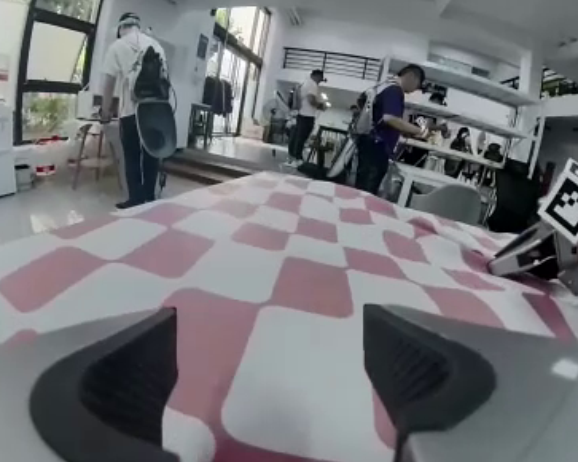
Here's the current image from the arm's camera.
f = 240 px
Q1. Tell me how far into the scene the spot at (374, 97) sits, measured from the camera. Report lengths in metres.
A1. Roughly 1.792 m.

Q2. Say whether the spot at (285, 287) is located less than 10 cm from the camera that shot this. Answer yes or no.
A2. No.

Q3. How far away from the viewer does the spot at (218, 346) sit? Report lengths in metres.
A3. Close to 0.155 m.

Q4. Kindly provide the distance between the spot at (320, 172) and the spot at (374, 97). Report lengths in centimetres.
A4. Looks like 110.3 cm.

